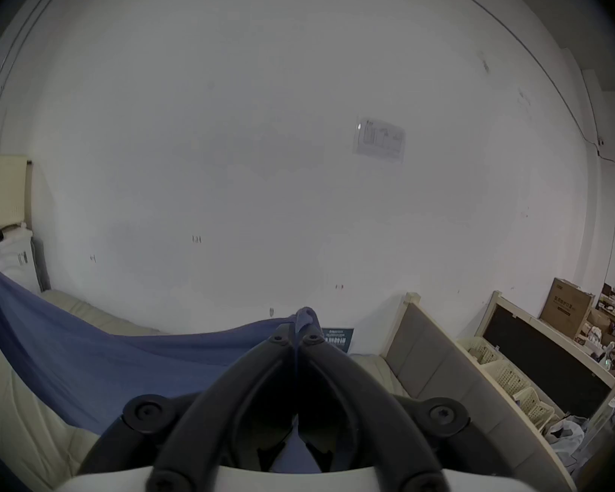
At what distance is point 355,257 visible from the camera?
0.867 metres

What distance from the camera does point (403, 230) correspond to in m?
0.856

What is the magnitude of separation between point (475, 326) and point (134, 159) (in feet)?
7.128

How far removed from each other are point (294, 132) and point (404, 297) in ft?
2.876

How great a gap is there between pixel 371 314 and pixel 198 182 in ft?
3.111

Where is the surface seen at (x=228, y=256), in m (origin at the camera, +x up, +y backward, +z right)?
(-0.044, -0.816, -0.315)

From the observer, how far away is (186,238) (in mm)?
779

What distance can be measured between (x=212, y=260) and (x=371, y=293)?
2.289 ft

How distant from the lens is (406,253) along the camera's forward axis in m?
0.889

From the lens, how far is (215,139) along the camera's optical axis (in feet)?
2.252

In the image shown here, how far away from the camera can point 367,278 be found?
90.0 centimetres

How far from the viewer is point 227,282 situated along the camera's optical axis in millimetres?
846

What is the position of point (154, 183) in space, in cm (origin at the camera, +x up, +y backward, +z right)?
(25.2, -70.2, -62.4)

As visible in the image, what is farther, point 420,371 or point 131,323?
point 131,323

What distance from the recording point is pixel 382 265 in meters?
0.890

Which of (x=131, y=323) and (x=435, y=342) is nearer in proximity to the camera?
(x=435, y=342)

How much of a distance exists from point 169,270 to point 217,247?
26.7 cm

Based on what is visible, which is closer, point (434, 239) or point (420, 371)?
point (420, 371)

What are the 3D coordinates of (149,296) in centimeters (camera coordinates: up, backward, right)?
(-25.3, -83.2, -75.9)

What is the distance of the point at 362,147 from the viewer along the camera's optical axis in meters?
0.746

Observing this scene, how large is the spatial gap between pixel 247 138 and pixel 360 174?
0.446 meters
